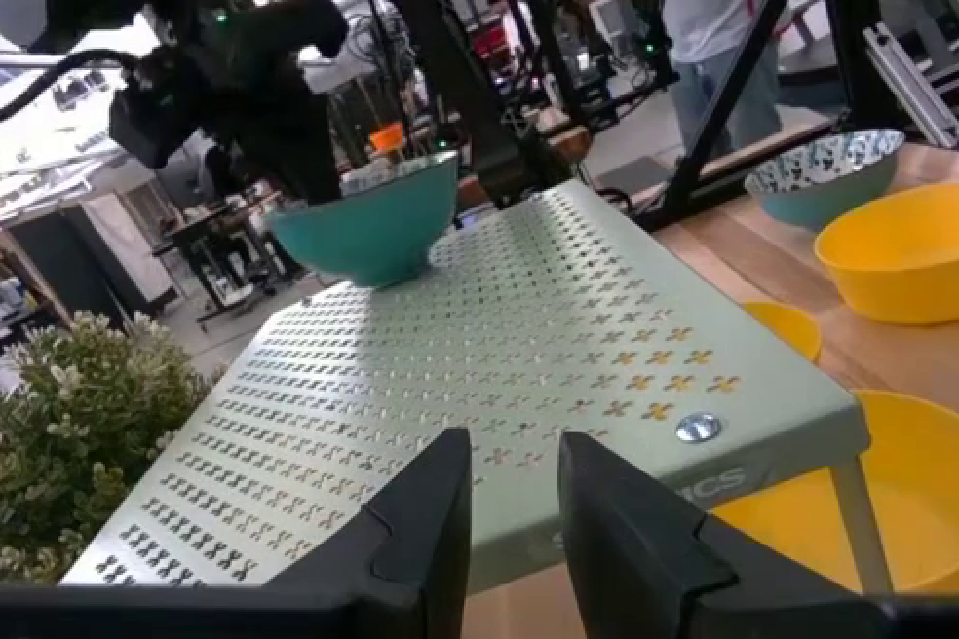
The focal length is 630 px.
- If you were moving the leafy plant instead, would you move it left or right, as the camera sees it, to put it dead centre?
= right
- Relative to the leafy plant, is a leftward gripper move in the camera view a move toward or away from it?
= toward
